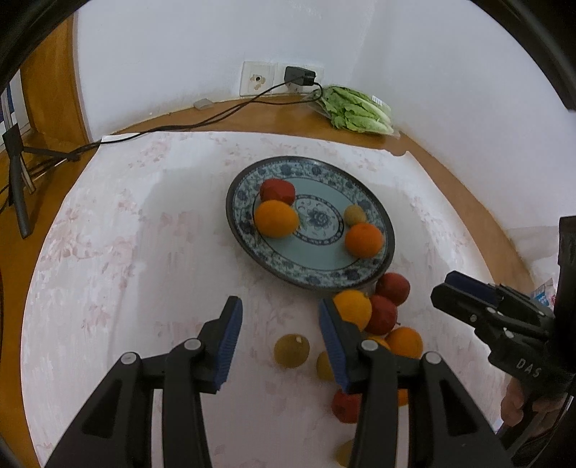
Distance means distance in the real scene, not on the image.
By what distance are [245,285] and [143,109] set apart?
1.259ft

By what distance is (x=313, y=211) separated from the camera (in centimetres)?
22.9

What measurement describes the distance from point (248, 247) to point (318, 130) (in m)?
0.320

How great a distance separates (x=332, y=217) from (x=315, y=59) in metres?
0.521

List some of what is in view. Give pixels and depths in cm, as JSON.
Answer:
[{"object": "blue-and-white plate", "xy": [317, 253], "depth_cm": 19.8}, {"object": "small greenish fruit", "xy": [355, 215], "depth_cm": 21.9}, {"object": "red apple", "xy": [277, 190], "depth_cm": 19.9}]

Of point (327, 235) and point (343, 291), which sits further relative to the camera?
point (327, 235)

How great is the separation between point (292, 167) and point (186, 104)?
0.963ft

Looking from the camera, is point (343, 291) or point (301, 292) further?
point (301, 292)

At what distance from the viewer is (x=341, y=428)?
118 mm

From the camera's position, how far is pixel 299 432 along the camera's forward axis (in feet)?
0.371

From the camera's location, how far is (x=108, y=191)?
0.197 meters

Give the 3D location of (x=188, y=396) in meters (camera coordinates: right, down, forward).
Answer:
(-0.027, 0.046, 0.052)

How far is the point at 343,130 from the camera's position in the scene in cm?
40.9

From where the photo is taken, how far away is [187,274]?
166 millimetres

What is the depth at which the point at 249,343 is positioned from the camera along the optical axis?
0.146 meters

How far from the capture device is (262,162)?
0.781ft

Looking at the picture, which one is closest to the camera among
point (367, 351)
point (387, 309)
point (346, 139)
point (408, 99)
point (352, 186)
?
point (367, 351)

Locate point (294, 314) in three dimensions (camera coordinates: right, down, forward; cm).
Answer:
(1.2, 5.4, 16.6)
